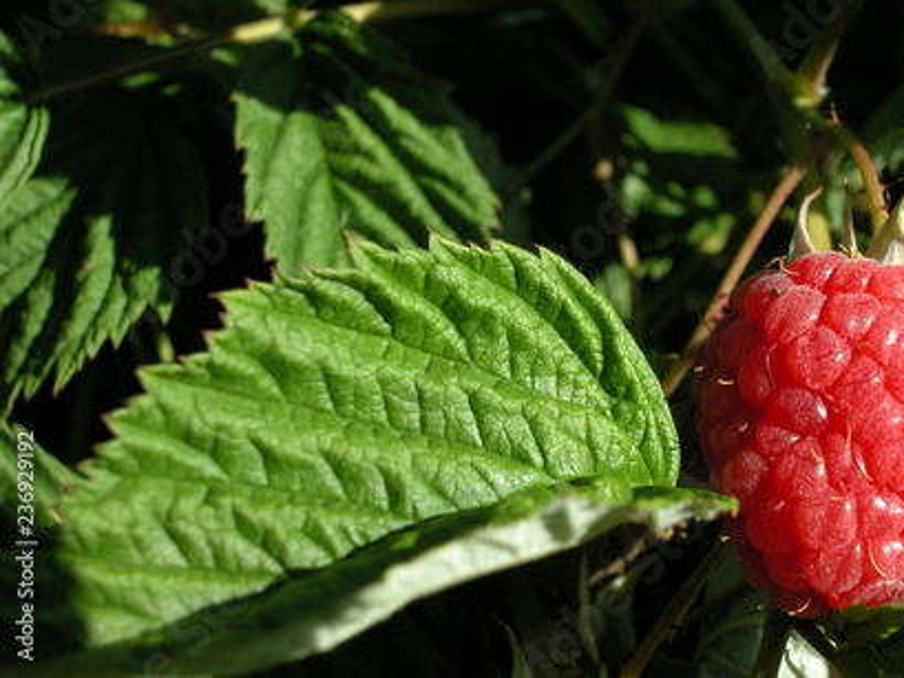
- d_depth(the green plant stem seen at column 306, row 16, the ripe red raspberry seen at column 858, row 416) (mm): 41
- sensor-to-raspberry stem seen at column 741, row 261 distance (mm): 137
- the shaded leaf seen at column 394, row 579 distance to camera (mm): 96
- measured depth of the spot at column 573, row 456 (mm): 118
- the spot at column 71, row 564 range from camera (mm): 105
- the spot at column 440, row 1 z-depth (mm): 163
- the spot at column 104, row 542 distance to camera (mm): 106
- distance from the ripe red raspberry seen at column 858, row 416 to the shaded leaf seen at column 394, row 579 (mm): 33
